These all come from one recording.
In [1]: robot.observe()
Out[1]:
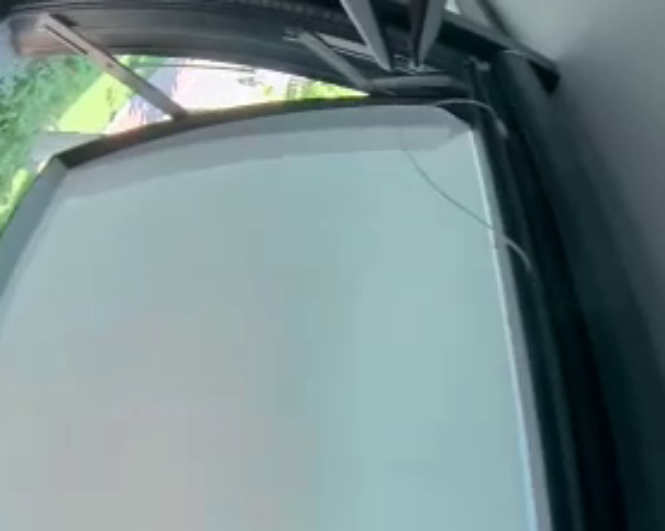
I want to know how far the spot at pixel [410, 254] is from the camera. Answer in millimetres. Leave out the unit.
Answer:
424
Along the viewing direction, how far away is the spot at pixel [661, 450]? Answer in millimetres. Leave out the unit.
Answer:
148
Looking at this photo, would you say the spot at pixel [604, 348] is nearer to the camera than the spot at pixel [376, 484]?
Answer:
yes
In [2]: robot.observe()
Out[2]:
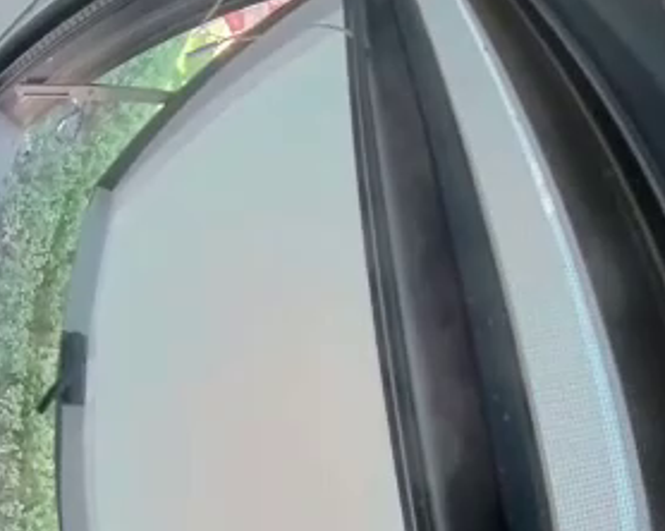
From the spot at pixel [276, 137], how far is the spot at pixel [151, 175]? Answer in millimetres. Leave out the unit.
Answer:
350
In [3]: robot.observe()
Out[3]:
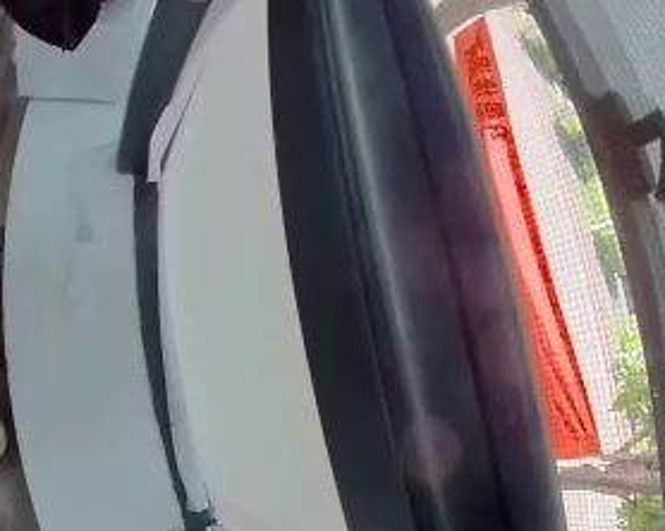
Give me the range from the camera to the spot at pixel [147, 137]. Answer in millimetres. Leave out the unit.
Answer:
858
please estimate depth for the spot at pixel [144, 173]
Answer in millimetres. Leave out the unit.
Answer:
969
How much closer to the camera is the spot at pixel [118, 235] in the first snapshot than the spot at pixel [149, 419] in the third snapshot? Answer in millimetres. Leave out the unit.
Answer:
241
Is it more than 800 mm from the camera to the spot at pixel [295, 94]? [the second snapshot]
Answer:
no
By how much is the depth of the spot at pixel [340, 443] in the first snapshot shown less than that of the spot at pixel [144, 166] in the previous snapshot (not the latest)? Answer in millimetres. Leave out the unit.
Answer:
444
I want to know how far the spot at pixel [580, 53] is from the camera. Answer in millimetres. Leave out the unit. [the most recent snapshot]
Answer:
349
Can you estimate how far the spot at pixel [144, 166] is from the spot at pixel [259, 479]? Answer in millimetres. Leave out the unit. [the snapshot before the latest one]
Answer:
678
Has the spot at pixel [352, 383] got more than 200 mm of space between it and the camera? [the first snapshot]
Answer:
yes
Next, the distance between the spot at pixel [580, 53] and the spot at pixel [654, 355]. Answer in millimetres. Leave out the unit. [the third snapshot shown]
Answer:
351
